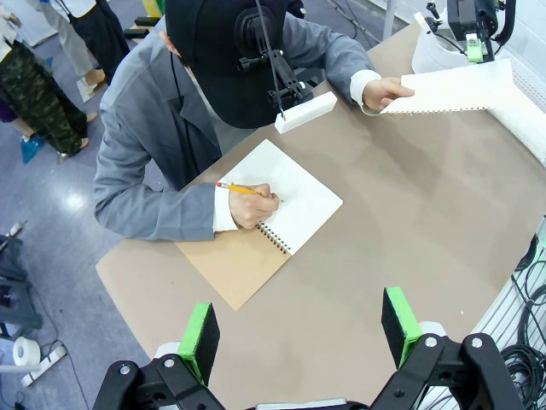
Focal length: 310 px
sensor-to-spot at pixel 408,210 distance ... 55cm
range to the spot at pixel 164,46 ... 47cm
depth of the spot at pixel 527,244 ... 50cm
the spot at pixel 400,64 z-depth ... 67cm
